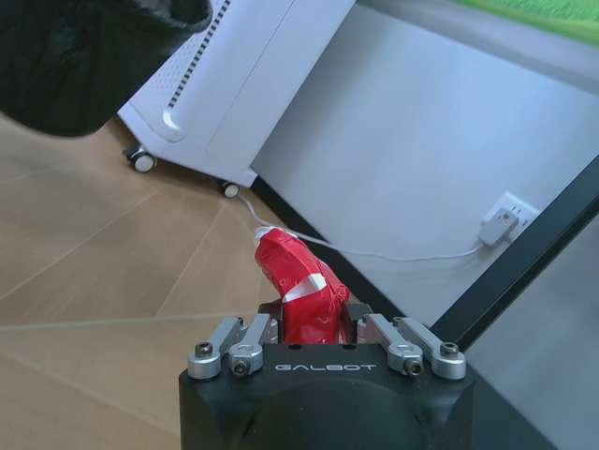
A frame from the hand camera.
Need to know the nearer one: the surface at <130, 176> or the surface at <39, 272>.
the surface at <39, 272>
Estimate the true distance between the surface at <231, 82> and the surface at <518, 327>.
0.823 metres
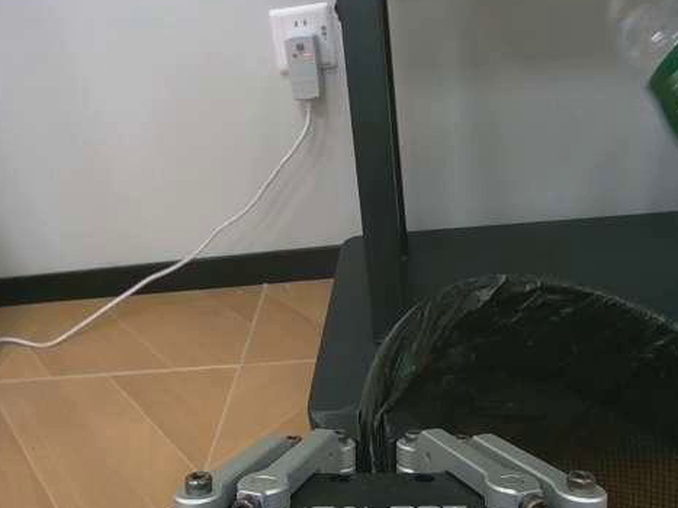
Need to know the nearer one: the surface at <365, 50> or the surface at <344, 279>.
the surface at <365, 50>
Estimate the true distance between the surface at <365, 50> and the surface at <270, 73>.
0.317 metres
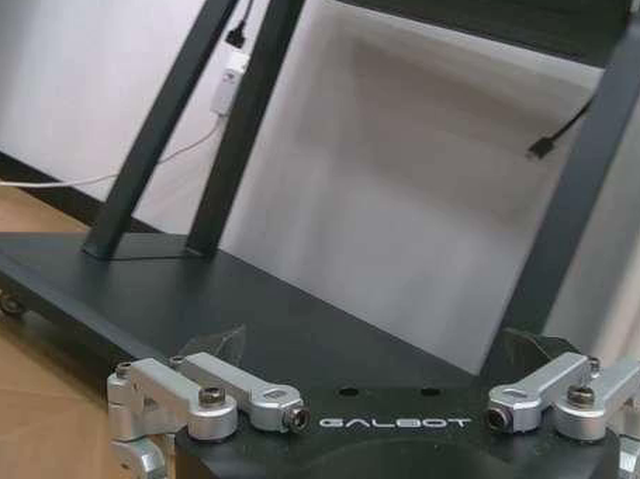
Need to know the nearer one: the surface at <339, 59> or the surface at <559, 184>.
the surface at <559, 184>
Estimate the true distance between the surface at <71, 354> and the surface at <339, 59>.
0.624 metres
